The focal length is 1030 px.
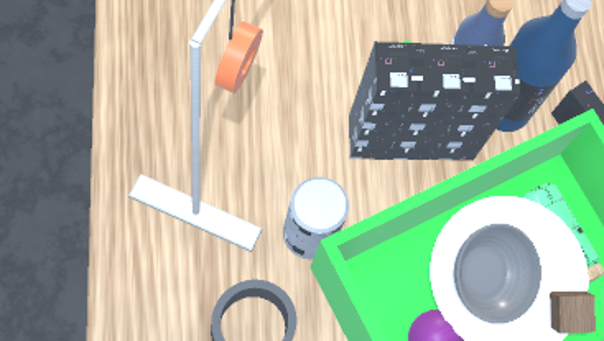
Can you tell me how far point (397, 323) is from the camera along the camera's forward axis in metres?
1.254

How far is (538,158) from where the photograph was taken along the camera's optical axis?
1.298m

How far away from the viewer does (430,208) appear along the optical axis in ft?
4.047

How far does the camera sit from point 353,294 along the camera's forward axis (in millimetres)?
1142

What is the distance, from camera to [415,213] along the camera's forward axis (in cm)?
121.5

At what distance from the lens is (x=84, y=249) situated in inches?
87.37

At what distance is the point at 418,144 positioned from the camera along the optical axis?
1.273 metres

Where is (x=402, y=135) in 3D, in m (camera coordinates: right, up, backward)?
(0.121, 0.041, -1.245)

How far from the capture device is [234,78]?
0.977 meters

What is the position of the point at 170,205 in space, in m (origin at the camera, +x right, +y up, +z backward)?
(-0.155, -0.040, -1.270)

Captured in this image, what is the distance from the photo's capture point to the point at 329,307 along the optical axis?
1.257 m

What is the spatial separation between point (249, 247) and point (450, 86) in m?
0.320

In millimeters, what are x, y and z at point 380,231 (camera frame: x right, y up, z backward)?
(92, -71, -1211)
